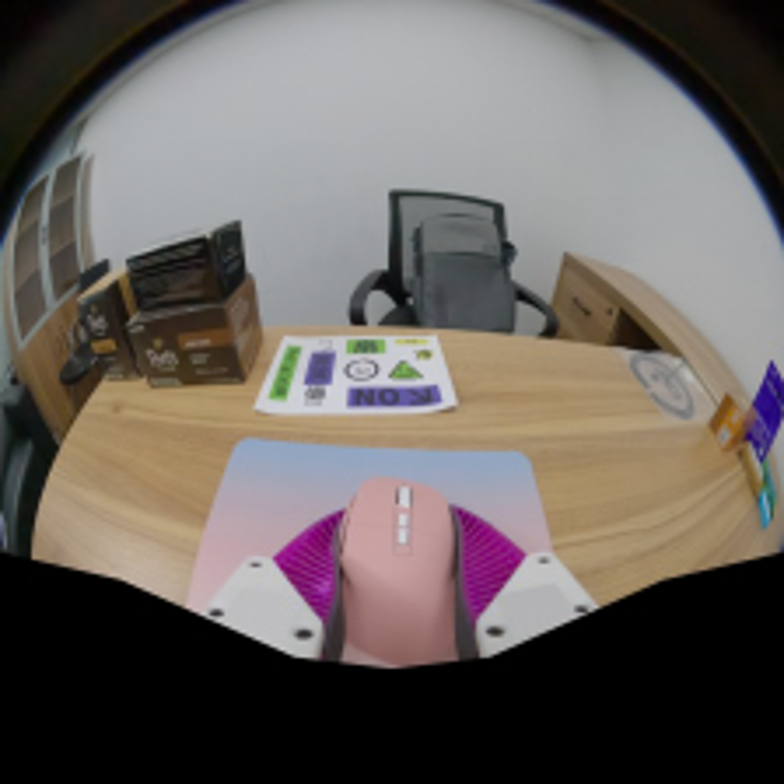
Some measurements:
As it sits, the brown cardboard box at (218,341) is 0.10 meters tall.
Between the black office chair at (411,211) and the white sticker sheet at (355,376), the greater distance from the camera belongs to the black office chair.
